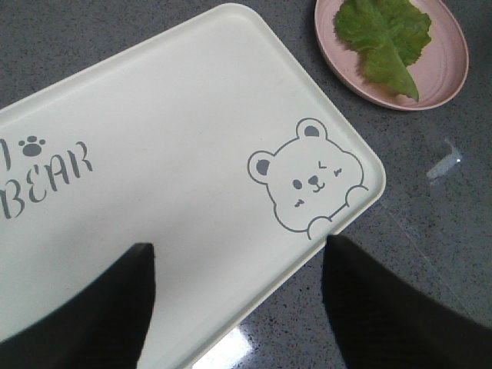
(1) Relative to the leaf, is a rightward gripper move in the camera view a move toward or away from it?
Solution: toward
(2) When the gripper slides sideways to push the leaf, which side of the gripper trails, left or right, from the camera's view?
Solution: left
(3) If every pixel's x were replaced by width minus x, which side would the round pink plate seen at (440, 72) land on, left or right?
Solution: left
